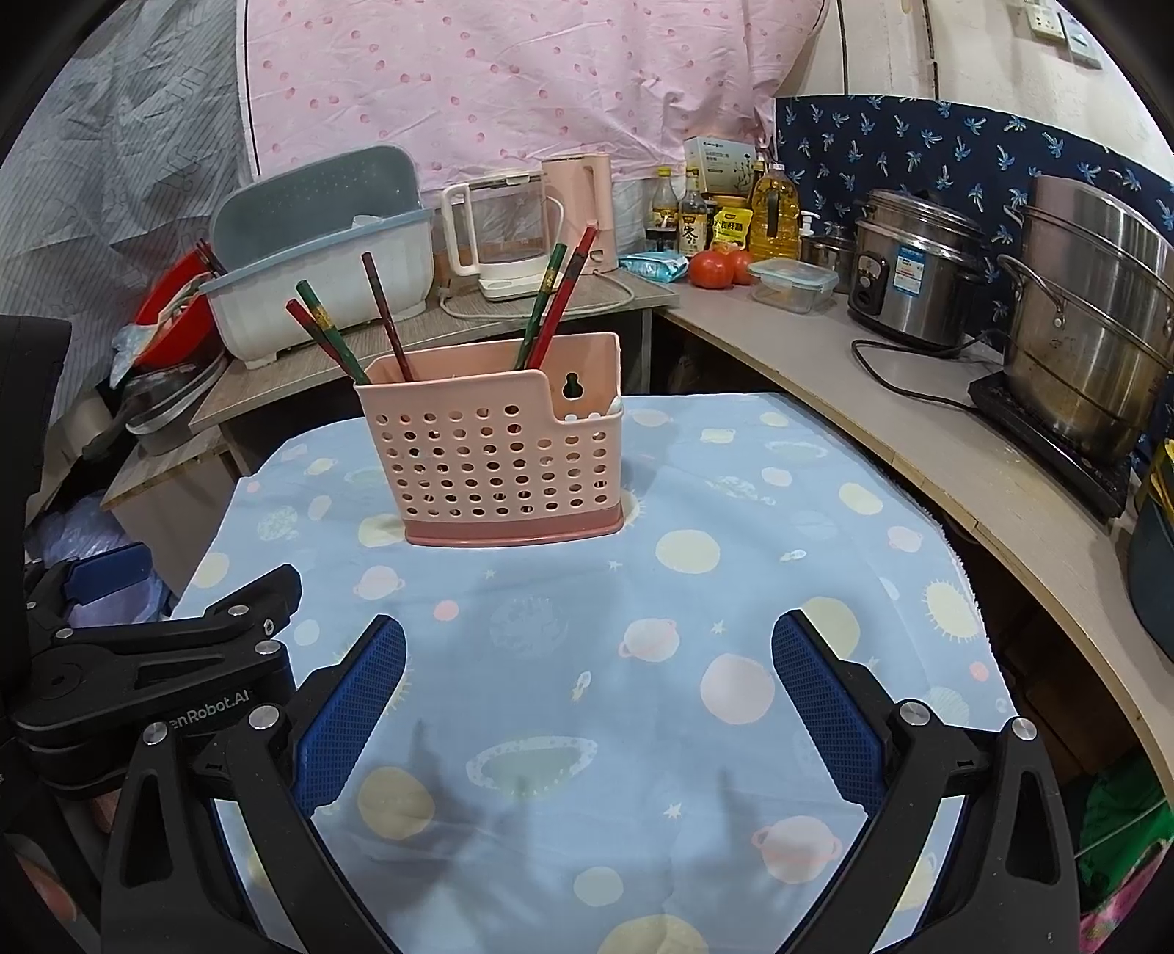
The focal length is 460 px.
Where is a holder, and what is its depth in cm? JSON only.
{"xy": [483, 461], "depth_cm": 31.2}
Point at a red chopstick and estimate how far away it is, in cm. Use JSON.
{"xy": [577, 263], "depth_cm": 27.3}
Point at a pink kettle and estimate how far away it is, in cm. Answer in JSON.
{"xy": [577, 183], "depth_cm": 68.4}
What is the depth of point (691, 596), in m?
0.311
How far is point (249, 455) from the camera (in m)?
0.596
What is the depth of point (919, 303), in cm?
54.6
